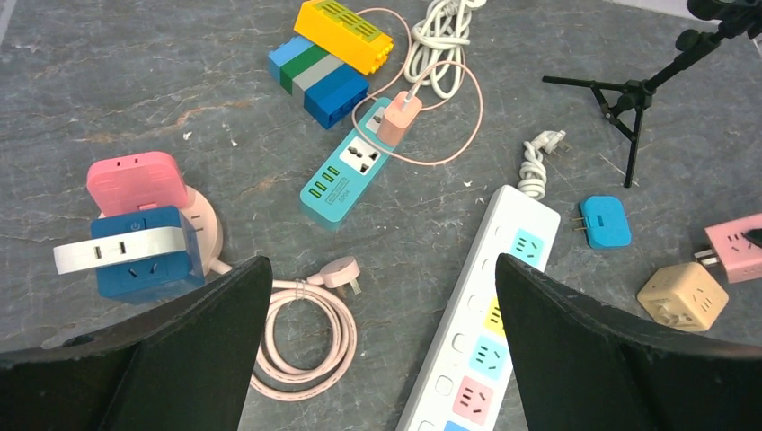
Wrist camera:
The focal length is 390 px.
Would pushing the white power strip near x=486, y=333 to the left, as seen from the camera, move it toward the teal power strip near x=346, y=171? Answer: yes
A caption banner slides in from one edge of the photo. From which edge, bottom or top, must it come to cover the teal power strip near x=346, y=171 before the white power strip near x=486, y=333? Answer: top
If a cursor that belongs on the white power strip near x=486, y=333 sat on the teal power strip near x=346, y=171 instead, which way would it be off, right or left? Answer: left
